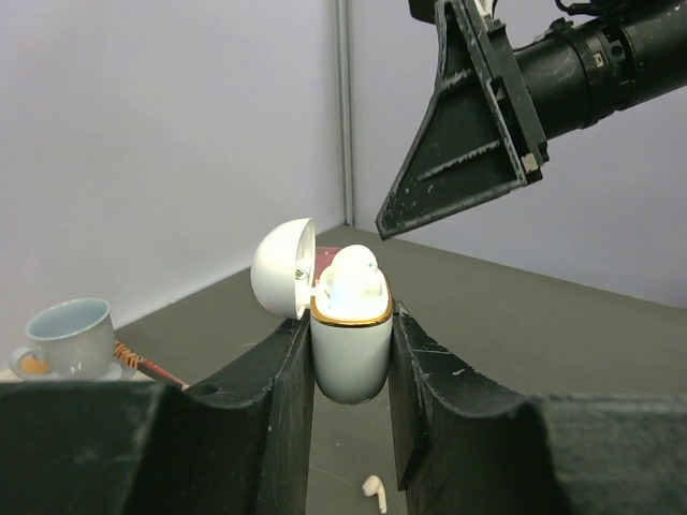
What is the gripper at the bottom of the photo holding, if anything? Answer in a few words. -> an open white earbud case
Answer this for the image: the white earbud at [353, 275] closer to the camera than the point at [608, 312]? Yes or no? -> Yes
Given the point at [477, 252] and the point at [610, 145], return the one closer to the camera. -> point at [610, 145]
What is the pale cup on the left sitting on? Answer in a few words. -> a saucer
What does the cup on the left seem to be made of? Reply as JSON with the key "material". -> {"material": "ceramic"}
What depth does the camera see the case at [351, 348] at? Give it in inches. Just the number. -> 4.1
